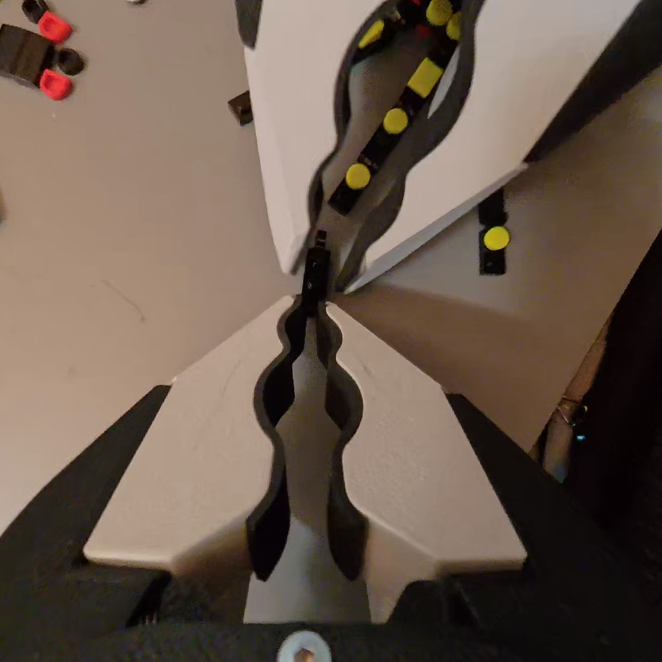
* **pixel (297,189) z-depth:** 11.6 centimetres
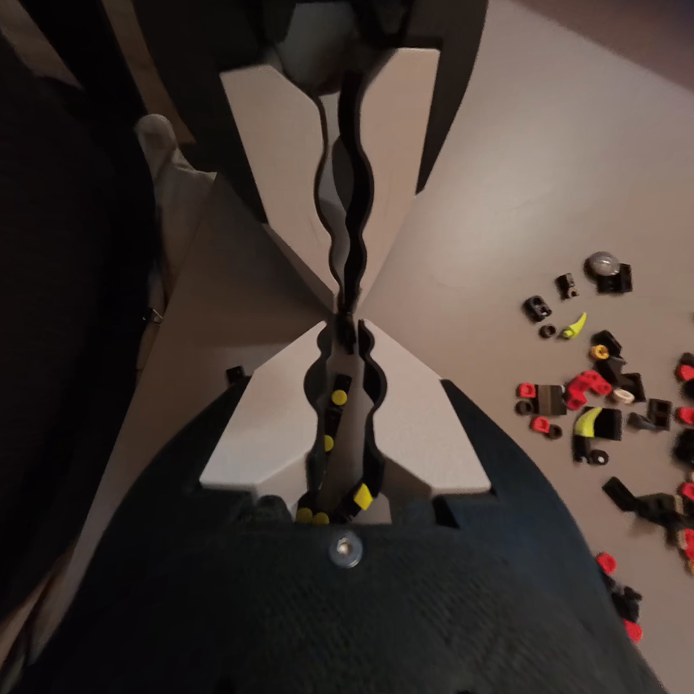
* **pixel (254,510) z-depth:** 6.2 centimetres
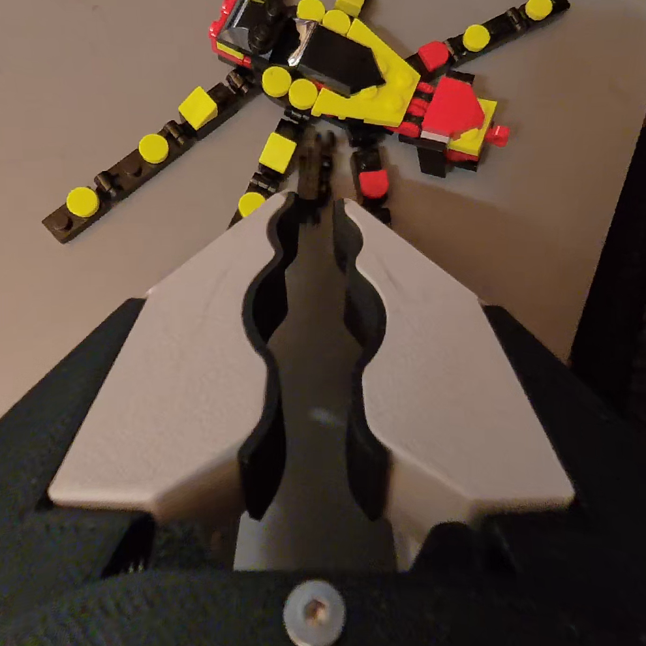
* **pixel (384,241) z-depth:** 11.2 centimetres
